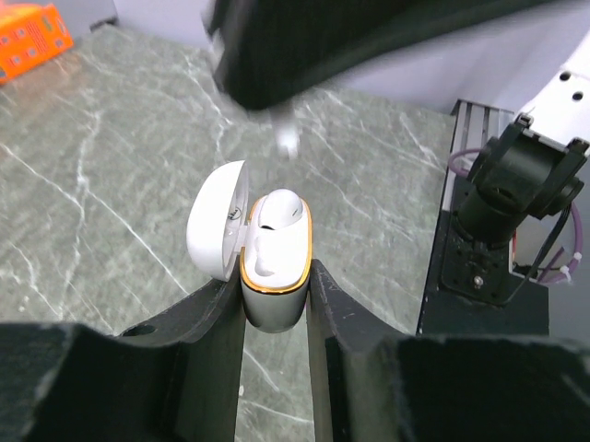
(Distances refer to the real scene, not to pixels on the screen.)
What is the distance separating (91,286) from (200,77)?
16.08 inches

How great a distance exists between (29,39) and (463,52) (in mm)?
700

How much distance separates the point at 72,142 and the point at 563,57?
71.2cm

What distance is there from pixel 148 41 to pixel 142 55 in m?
0.05

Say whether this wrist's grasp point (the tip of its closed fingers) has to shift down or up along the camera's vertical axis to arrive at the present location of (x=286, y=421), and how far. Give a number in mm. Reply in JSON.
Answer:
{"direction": "down", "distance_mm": 147}

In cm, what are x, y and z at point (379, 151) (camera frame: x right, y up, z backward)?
(12.4, 10.5, -52.5)

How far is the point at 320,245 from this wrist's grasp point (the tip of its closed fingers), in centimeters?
26.6

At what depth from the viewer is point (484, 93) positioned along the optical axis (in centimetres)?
59.7

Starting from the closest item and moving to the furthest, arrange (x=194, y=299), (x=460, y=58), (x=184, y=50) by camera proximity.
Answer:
(x=194, y=299) < (x=460, y=58) < (x=184, y=50)

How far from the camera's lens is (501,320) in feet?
1.19

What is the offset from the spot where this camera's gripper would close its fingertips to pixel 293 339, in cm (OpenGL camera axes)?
(0.6, -9.2, -19.3)

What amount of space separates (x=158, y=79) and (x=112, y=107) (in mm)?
99

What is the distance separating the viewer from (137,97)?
57.2 cm

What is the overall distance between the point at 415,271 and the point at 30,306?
39.4cm

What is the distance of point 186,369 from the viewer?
5.9cm

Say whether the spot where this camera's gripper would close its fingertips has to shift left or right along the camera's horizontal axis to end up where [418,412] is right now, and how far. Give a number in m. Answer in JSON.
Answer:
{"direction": "right", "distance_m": 0.017}

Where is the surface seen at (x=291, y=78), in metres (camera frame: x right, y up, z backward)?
(0.000, 0.029, -0.073)

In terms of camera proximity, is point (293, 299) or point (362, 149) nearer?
point (293, 299)

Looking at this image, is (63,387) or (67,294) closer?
(63,387)

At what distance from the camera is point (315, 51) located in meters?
0.07

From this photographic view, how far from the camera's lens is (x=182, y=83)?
0.60 meters

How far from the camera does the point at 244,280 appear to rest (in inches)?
4.32

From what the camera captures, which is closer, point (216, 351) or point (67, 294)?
point (216, 351)

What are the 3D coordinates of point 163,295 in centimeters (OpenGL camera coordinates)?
(-13.1, -7.2, -36.2)

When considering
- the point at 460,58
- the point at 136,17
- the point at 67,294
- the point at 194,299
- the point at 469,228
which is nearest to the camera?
the point at 194,299

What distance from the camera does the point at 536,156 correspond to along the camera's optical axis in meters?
0.31

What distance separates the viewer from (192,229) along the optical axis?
0.346ft
